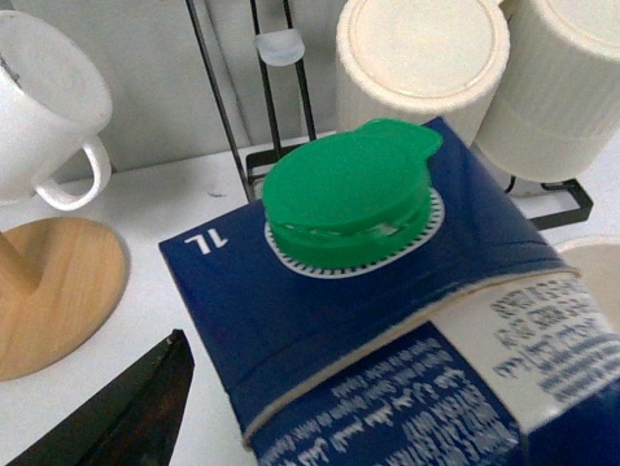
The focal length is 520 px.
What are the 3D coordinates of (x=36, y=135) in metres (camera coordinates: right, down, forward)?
(-0.121, -0.043, 0.236)

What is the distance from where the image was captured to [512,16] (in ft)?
0.754

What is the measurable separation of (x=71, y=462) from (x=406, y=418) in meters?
0.043

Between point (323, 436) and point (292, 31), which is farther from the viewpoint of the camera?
point (292, 31)

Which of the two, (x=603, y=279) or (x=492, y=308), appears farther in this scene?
(x=603, y=279)

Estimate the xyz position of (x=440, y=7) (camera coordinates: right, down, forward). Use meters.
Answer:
(0.056, -0.097, 0.218)

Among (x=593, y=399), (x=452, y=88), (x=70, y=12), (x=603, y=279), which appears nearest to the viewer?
(x=593, y=399)

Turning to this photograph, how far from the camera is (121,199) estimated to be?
0.410 metres

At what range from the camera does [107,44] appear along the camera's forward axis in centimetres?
32.7

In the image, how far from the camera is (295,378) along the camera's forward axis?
0.240 ft

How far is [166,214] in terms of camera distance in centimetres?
39.2

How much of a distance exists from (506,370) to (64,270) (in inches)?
13.27

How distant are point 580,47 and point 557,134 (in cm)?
5.2

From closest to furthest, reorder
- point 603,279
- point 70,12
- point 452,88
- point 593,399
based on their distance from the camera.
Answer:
point 593,399
point 452,88
point 603,279
point 70,12

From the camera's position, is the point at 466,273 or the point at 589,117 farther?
the point at 589,117

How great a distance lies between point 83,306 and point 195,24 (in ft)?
0.600

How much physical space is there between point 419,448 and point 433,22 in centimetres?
19.4

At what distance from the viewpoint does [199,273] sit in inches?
3.51

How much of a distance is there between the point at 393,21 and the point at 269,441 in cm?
19.2

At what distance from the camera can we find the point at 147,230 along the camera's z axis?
0.383 metres

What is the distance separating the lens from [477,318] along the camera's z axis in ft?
0.237

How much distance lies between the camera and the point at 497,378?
6.6 centimetres

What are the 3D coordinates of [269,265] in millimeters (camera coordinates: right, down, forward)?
(-7, 5, 86)
